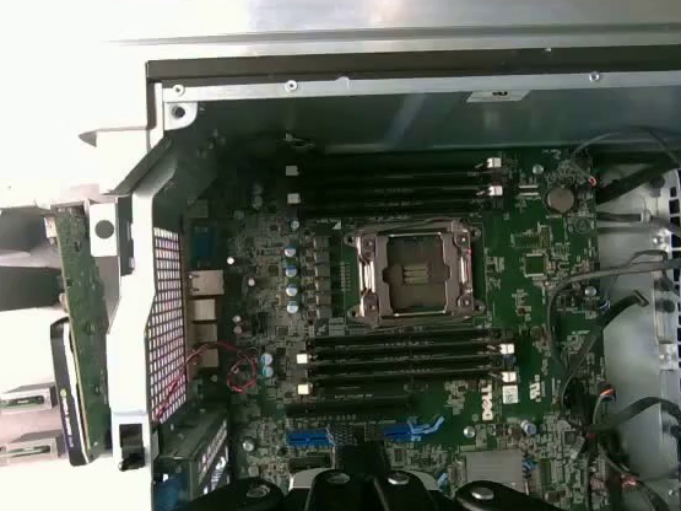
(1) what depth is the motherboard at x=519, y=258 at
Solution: The camera is 14.5 inches from the motherboard at x=519, y=258.
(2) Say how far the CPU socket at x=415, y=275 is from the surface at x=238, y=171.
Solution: Approximately 6.1 inches.
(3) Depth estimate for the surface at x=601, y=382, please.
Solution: About 14.3 inches.
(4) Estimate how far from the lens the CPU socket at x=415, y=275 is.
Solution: Close to 14.3 inches.
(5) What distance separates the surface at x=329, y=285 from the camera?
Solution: It's about 14.1 inches away.
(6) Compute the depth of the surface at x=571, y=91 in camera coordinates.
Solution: Close to 9.2 inches.
